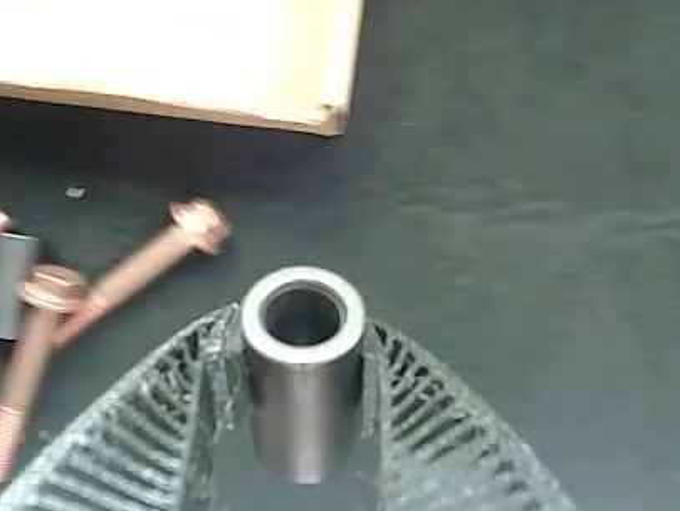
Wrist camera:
> From where this photo was taken, how far away is point [492, 22], in cm? Answer in JSON.
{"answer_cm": 27.5}
> In this image, which is closer: the grey sleeve located at [301, 405] or point [445, 190]? Answer in JSON.
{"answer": "grey sleeve located at [301, 405]"}
> farther from camera: point [541, 4] or point [375, 350]? Answer in JSON.
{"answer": "point [541, 4]"}
> What's the z-distance of point [402, 234] from the camera, in cm? Answer in JSON.
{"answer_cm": 27.3}
> Kindly provide the distance between point [402, 234] and the grey sleeve located at [301, 405]. Give it in cm. Answer in JSON.
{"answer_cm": 15.7}
> i need the depth for point [628, 195]
Give it in cm. Answer in JSON.
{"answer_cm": 27.2}
> the camera and point [620, 331] less than 20 centimeters apart? Answer in JSON.
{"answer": false}
> Compute the norm of the vector from point [445, 190] to point [375, 350]. Give it in cm. Answer in JSON.
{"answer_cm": 16.2}
